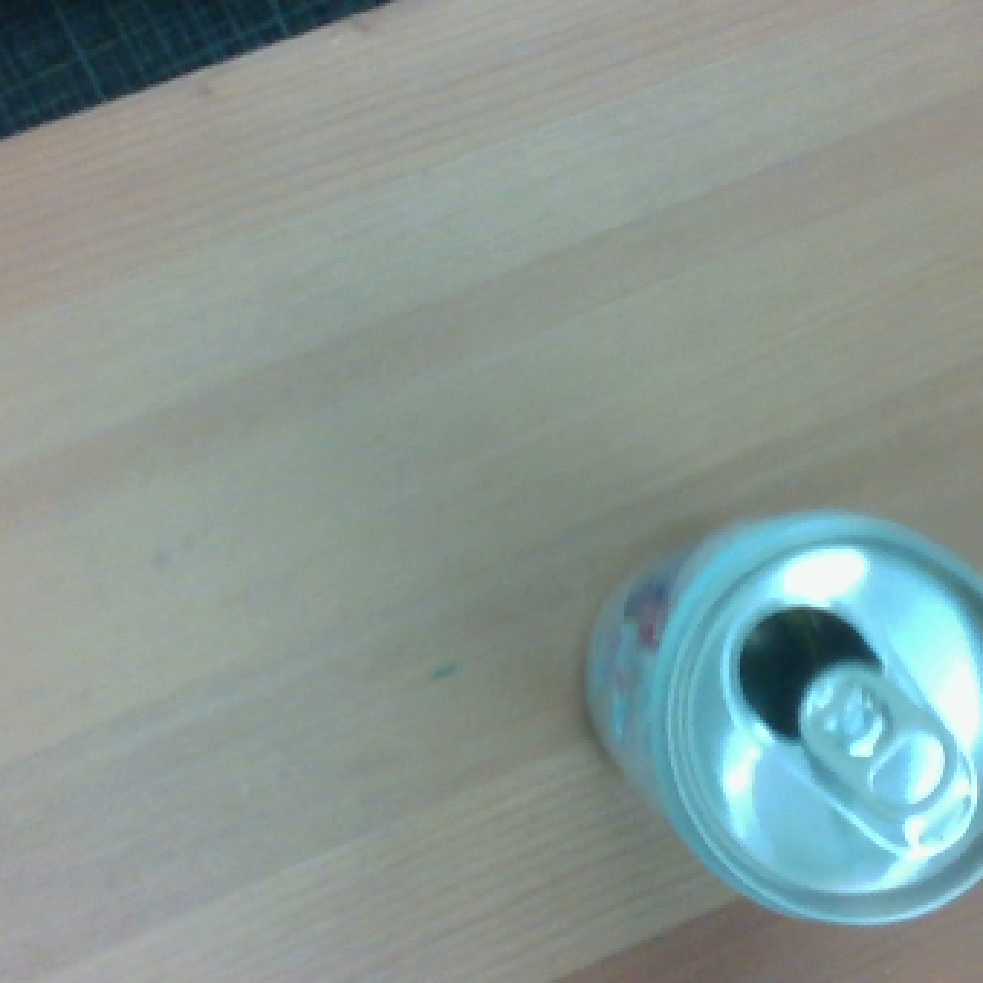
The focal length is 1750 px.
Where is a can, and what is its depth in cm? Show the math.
Position in the image: (813, 686)
Endpoints: (684, 836), (975, 577)
Apparent span = sqrt((975 - 684)**2 + (836 - 577)**2) = 390 px
Physical span ~ 5.5 cm
Distance from the camera = focal length * physical span / apparent span = 1750 * 5.5 / 390 = 24.7 cm
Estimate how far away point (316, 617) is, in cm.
37.5
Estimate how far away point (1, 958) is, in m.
0.360
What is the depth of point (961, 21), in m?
0.402
